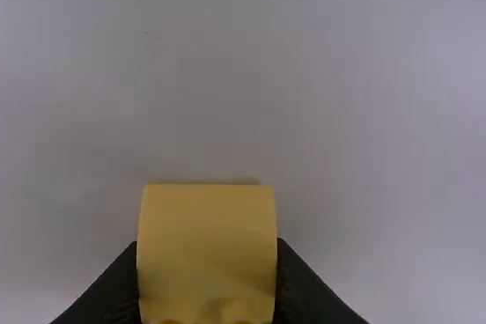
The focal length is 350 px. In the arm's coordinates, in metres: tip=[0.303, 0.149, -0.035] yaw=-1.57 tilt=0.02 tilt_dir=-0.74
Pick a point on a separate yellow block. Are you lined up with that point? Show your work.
Separate yellow block: at (206, 242)
Going straight down, the gripper lands at: (207, 259)
Error right in the image ≈ 0.000 m
Error up in the image ≈ 0.015 m
Image right, in the arm's axes = (cos(yaw), sin(yaw)) = (cos(-1.57), sin(-1.57)) = (0.001, -1.000)
Image up, in the arm's axes = (-sin(yaw), cos(yaw)) = (1.000, 0.001)
Move = error right * image right + error up * image up = 0.000 * (0.001, -1.000) + 0.015 * (1.000, 0.001) = (0.015, 0.000) m
New position = tip + move = (0.303, 0.149) + (0.015, 0.000) = (0.318, 0.149) m
Distance to move = sqrt(0.015^2 + 0.000^2) = 0.015 m
Lined up (within 0.02 m)? 0.015 < 0.02, so yes
